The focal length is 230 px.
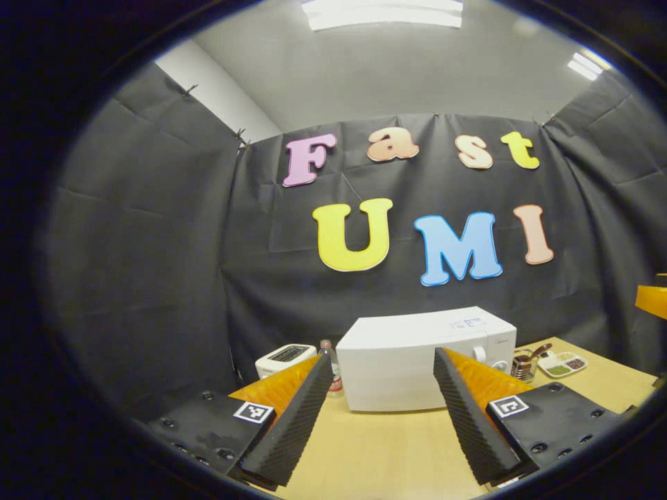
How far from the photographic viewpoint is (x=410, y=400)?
42.8 centimetres

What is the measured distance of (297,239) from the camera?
1.008 meters

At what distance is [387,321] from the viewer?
2.174 ft

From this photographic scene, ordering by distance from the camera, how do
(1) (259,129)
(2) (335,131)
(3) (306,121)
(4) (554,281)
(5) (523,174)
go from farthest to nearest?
1. (3) (306,121)
2. (1) (259,129)
3. (2) (335,131)
4. (5) (523,174)
5. (4) (554,281)

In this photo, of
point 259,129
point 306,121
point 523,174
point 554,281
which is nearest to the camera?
point 554,281

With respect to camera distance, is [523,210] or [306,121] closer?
[523,210]

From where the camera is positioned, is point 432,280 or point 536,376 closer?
point 536,376

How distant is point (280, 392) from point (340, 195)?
1.005 meters

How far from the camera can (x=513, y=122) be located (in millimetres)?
840

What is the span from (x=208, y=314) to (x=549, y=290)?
158.3cm

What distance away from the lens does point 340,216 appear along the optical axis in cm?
98.6

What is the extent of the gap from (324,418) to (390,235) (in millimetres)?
820

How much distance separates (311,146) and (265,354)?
1272mm

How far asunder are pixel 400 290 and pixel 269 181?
0.933 meters

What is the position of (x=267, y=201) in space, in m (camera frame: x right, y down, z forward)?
(-0.359, -0.290, 1.118)

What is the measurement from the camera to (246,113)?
1.862m

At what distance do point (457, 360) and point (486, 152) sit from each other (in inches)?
48.40

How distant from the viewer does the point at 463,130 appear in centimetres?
91.8

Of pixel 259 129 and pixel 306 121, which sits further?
pixel 306 121

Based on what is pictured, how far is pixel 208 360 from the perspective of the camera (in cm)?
77.3

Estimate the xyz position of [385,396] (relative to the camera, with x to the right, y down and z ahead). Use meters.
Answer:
(0.112, 0.432, 0.448)

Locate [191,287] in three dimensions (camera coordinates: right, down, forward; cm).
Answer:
(-64.1, 17.9, 82.6)

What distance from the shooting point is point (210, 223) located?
995 mm
